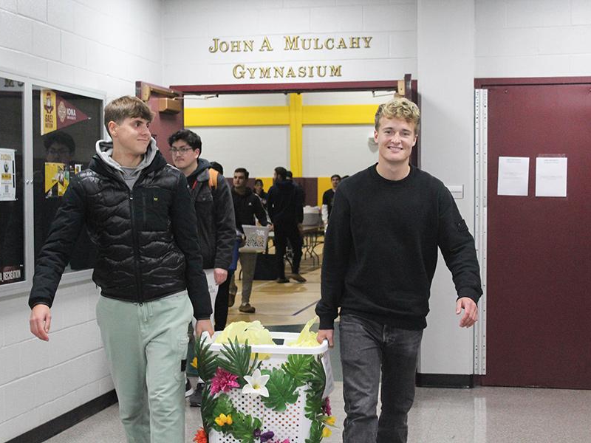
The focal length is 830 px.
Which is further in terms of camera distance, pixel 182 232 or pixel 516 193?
pixel 516 193

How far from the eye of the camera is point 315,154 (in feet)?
58.5

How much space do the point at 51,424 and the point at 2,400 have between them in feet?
1.74

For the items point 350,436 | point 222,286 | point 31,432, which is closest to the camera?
point 350,436

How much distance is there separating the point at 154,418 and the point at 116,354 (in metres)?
0.28

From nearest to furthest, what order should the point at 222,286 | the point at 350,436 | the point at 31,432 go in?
the point at 350,436 < the point at 31,432 < the point at 222,286

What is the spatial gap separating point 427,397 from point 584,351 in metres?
1.15

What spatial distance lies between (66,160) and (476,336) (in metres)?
2.98

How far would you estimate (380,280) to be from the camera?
3.13 meters

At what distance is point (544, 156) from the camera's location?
5648 millimetres

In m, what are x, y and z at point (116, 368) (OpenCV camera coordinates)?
(-0.69, 0.56, 3.17)

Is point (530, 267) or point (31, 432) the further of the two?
point (530, 267)

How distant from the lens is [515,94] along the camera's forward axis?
5664 millimetres

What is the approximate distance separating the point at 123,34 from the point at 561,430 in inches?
142

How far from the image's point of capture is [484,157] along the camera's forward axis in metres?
5.71

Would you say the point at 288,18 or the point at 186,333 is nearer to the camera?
the point at 186,333

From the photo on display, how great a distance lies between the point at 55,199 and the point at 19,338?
2.65ft

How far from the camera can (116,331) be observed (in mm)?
3133

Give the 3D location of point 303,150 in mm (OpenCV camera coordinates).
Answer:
(167, -1523, 17859)

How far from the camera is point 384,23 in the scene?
580cm

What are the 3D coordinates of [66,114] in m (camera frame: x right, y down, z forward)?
(-1.29, -0.61, 4.68)

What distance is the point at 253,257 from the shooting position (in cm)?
881

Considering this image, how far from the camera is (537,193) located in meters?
5.66
